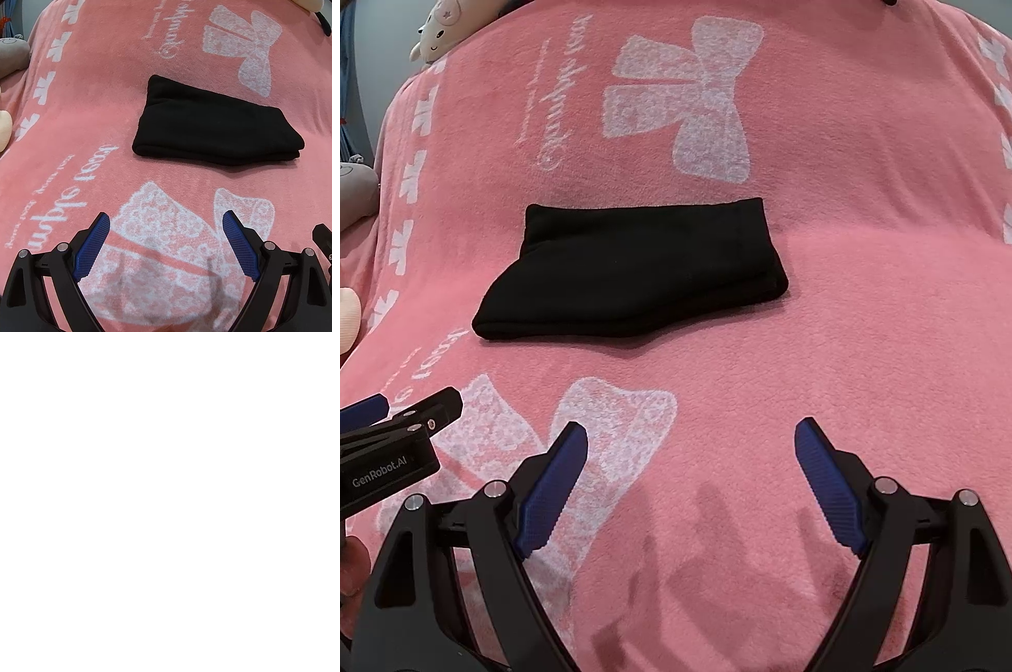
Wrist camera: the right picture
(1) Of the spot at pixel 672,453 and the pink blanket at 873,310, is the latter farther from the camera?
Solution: Yep
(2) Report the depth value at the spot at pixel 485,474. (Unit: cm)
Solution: About 18.8 centimetres from the camera.
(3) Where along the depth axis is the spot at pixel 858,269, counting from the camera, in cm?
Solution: It's about 28.3 centimetres away.
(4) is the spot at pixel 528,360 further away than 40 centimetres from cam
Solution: Nope
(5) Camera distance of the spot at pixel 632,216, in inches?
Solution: Its depth is about 14.3 inches.
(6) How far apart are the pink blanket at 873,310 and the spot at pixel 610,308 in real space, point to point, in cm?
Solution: roughly 22.9 centimetres
